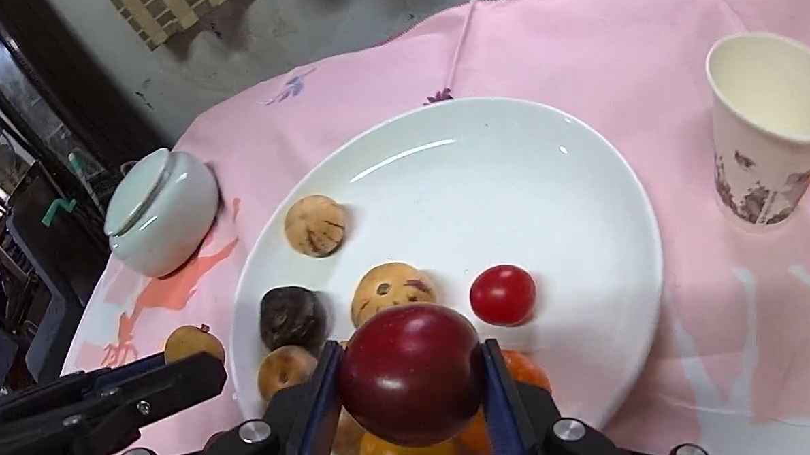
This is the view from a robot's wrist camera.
### Is the list [the paper cup at <765, 141>, the dark red fruit at <413, 365>] already sorted by image x from largest to smallest, with x growing rightward?
yes

### To make the dark red fruit at <413, 365> bump the paper cup at <765, 141> by a sideways shove, should the shove go rightward or leftward, as the camera sees it?
rightward

### Pulling a blind down over this picture from the top, which disappears first: the dark red fruit at <413, 365> or the paper cup at <765, 141>?
the paper cup

### If detections are sorted by top-left-origin y in descending order, which comes first, the dark red fruit at <413, 365> or the paper cup at <765, 141>?
the dark red fruit

